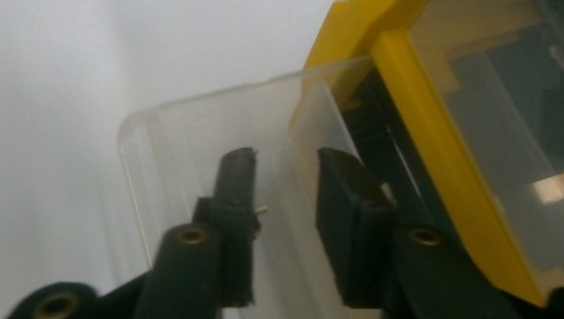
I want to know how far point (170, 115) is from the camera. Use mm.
127 mm.
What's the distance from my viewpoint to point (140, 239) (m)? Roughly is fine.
0.20 m.
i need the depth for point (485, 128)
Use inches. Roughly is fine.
5 in.
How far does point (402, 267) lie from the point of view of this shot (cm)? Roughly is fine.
7 cm.
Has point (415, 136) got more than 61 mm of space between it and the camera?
Yes.
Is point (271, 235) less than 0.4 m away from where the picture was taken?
Yes.
